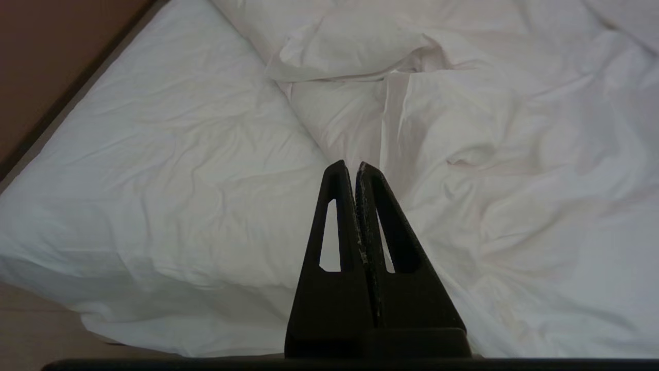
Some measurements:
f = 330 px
Query: Depth estimate for the duvet @ column 489, row 155, please. Round it. Reply in plain English.
Result: Approximately 16 inches.
Query: Report the depth value at the surface at column 434, row 87. Round it. Reply in plain English.
Result: Looks like 16 inches.
Query: Which is nearest the camera out of the surface at column 145, row 159 and the surface at column 597, row 264? Reply in plain English.
Result: Going with the surface at column 597, row 264.
Query: Looking at this photo, would you say the surface at column 125, row 28 is nearer to the camera than the surface at column 93, row 237? Return a boolean.
Result: False
Query: how far apart the surface at column 229, row 156 and the duvet @ column 489, row 155
Round it. Reply in plain English.
Result: approx 17 inches
Query: How far is the surface at column 229, row 156 from me, looking through this camera? Round it. Reply in plain English.
Result: It's 23 inches away.
Query: What is the depth value of the surface at column 278, row 218? Round it. Reply in plain English.
Result: The depth is 20 inches.
